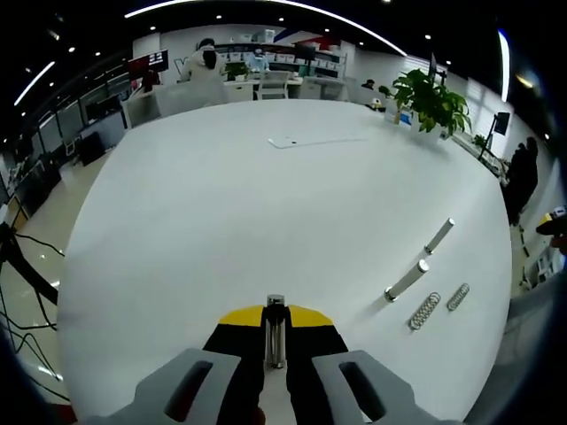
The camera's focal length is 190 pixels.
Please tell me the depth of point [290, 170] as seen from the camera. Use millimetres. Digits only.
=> 307
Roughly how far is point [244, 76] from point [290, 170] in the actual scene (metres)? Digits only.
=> 3.388
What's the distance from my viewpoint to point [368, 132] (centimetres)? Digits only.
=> 53.9
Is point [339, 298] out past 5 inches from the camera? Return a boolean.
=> true
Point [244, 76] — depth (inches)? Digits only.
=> 100.4
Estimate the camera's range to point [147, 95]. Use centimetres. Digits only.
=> 100.5
